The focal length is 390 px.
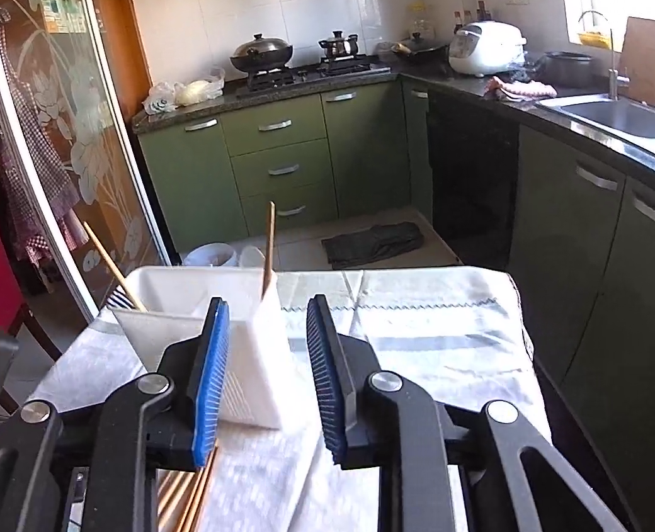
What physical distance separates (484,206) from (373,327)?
0.98 metres

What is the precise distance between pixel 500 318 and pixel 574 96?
95.2cm

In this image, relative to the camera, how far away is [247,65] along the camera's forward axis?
5.483 ft

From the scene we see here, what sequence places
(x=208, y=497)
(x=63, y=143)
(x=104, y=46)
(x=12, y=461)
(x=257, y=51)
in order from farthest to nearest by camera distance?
1. (x=257, y=51)
2. (x=104, y=46)
3. (x=63, y=143)
4. (x=208, y=497)
5. (x=12, y=461)

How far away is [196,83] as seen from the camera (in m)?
1.73

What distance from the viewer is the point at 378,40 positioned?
200.6 centimetres

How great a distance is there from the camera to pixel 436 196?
5.494ft

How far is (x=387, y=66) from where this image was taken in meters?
1.74

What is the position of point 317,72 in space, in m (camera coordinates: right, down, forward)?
(-0.025, -0.957, 1.769)

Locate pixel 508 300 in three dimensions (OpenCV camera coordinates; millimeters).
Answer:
(233, 49, 459)

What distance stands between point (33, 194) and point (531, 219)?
4.411 feet

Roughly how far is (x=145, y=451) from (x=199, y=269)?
278 millimetres

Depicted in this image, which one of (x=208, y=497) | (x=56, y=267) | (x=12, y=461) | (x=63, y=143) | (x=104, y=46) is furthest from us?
(x=56, y=267)

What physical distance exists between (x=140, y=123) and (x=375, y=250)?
126.7 cm

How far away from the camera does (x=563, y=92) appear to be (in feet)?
3.24

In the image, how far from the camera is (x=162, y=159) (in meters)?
1.65

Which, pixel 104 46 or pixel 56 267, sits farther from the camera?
pixel 56 267

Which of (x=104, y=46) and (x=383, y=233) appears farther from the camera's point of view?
(x=383, y=233)

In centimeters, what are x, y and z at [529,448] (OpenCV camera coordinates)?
(4.3, 3.8, 6.6)

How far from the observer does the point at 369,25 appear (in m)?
1.95

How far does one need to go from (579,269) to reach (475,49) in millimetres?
919

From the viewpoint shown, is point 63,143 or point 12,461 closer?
point 12,461

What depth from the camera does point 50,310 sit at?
174.1cm
